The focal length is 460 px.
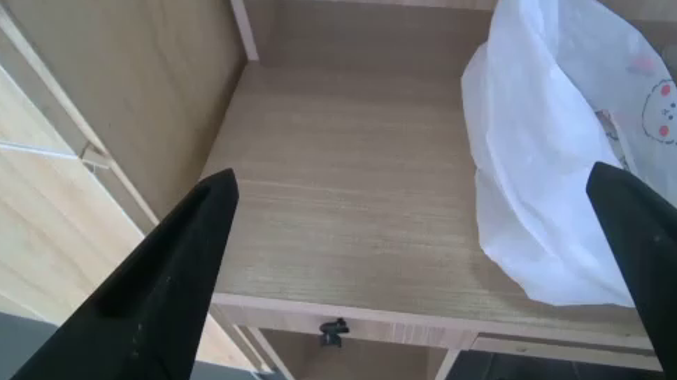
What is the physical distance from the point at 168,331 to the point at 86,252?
53.7cm

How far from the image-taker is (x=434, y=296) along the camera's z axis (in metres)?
0.40

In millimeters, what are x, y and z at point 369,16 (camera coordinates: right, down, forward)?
(43, -237, 640)

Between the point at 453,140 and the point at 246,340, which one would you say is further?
the point at 246,340

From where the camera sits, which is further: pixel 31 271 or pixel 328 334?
pixel 31 271

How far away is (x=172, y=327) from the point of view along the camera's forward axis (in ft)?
0.30

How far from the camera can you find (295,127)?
52.5 centimetres

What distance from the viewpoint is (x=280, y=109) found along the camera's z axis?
543 millimetres

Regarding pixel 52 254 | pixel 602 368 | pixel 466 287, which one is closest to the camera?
pixel 466 287

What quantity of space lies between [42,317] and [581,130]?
1034 mm

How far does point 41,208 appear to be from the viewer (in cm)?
48.1

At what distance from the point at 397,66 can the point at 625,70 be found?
9.90 inches

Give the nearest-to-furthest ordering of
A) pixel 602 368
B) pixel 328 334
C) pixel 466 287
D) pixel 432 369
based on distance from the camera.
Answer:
pixel 466 287 → pixel 328 334 → pixel 432 369 → pixel 602 368

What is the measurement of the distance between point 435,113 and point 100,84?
332 millimetres

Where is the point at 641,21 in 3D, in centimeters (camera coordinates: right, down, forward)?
(40.5, -22.6, 60.5)

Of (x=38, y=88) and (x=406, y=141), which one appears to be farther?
(x=406, y=141)

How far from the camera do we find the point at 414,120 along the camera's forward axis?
1.718 ft

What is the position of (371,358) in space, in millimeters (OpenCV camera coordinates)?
(65, 334, 916)

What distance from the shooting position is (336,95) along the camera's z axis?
0.55 metres

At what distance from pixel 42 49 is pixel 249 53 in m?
0.29

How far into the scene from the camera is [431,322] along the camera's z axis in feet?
1.30

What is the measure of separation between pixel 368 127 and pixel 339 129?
3.3cm

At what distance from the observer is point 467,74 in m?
0.50
